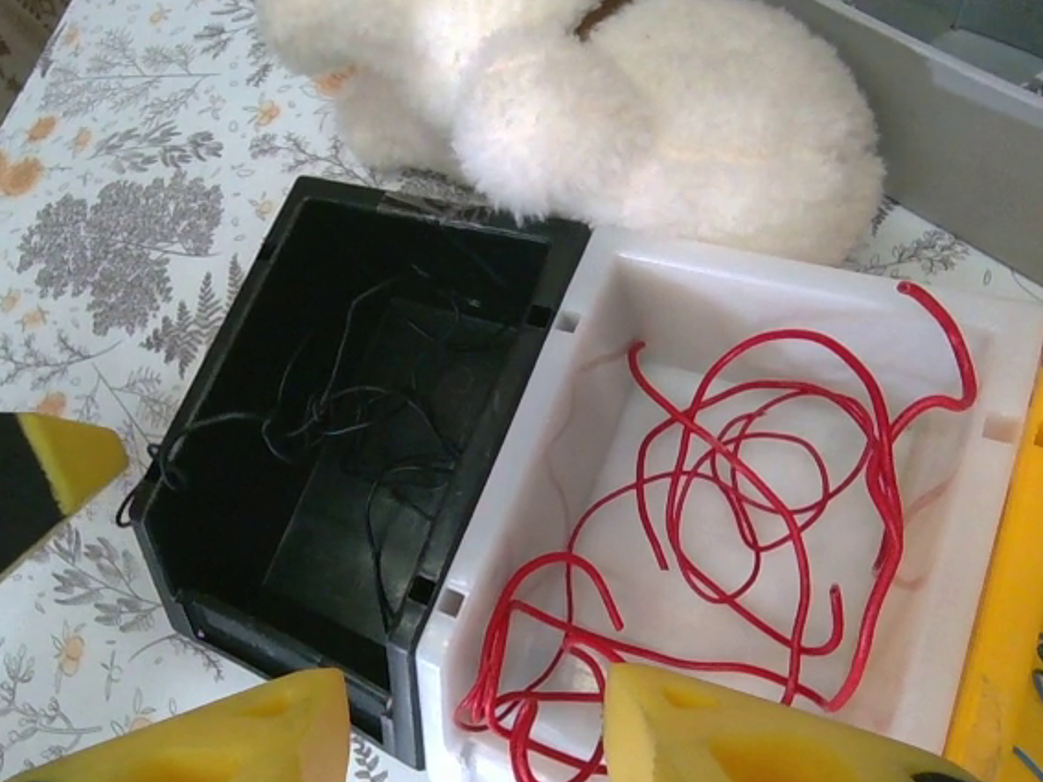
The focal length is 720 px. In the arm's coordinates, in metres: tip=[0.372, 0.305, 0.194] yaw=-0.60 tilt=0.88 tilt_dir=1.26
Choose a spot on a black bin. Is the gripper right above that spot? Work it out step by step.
Black bin: at (269, 262)
Where the gripper would land: (642, 711)
Offset right in the image ≈ -0.108 m
Offset up in the image ≈ 0.155 m
Image right, in the arm's axes = (cos(yaw), sin(yaw)) = (cos(-0.60), sin(-0.60)) = (0.825, -0.565)
Image up, in the arm's axes = (-sin(yaw), cos(yaw)) = (0.565, 0.825)
Move = offset right × image right + offset up × image up = -0.108 × (0.825, -0.565) + 0.155 × (0.565, 0.825) = (-0.002, 0.189) m
Goal = tip + move = (0.372, 0.305) + (-0.002, 0.189) = (0.370, 0.494) m
Distance to move = √((-0.002)² + 0.189²) = 0.189 m
Lined up (within 0.02 m)? 0.189 ≥ 0.02, so no
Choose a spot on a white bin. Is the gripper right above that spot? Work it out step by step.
White bin: at (977, 337)
Where the gripper would land: (642, 711)
Offset right in the image ≈ 0.102 m
Offset up in the image ≈ 0.084 m
Image right, in the arm's axes = (cos(yaw), sin(yaw)) = (cos(-0.60), sin(-0.60)) = (0.825, -0.565)
Image up, in the arm's axes = (-sin(yaw), cos(yaw)) = (0.565, 0.825)
Move = offset right × image right + offset up × image up = 0.102 × (0.825, -0.565) + 0.084 × (0.565, 0.825) = (0.132, 0.012) m
Goal = tip + move = (0.372, 0.305) + (0.132, 0.012) = (0.504, 0.317) m
Distance to move = √(0.132² + 0.012²) = 0.133 m
Lined up (within 0.02 m)? 0.133 ≥ 0.02, so no
